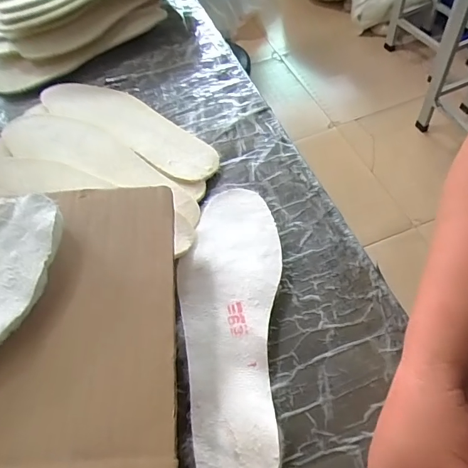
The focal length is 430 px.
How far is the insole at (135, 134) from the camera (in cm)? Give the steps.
Edges: (53, 85), (216, 172)
Actual span ≈ 22.7 cm
Span in pixels = √((216 − 53)² + (172 − 85)²) = 185 px
Depth = focal length × actual span ÷ span in pixels = 430 × 22.7 ÷ 185 = 52.8 cm
